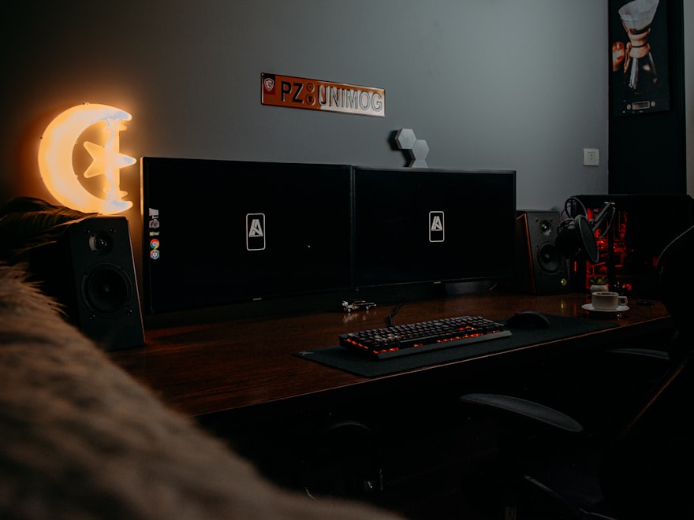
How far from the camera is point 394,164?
2.12 m

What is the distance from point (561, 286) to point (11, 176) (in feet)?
6.14

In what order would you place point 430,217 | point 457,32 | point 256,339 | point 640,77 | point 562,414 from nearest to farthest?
point 562,414, point 256,339, point 430,217, point 457,32, point 640,77

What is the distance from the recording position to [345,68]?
1.99m

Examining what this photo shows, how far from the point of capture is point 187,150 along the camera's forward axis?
5.60 ft

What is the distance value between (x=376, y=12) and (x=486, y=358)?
1.41 meters

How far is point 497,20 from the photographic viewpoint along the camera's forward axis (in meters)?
2.41

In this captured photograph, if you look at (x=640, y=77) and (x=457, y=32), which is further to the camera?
(x=640, y=77)

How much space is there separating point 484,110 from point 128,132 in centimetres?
144

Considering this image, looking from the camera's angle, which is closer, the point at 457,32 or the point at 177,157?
the point at 177,157

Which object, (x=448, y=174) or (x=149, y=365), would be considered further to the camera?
(x=448, y=174)

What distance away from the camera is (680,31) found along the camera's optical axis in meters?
2.62

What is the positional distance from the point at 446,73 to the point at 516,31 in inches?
19.7

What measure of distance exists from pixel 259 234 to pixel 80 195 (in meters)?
0.47

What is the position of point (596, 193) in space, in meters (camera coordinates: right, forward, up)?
(1.28, 2.86, 0.34)

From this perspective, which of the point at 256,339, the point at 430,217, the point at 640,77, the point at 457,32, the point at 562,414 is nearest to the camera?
the point at 562,414

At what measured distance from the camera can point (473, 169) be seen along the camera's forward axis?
77.8 inches

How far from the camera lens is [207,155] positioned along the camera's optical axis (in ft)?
5.71

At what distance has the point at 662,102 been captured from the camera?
8.82ft

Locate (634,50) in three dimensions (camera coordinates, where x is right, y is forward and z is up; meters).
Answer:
(1.43, 2.77, 1.04)

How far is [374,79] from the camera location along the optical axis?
2.06 meters

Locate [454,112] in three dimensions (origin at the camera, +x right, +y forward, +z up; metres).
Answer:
(0.43, 2.27, 0.60)

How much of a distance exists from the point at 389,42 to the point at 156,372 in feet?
4.96
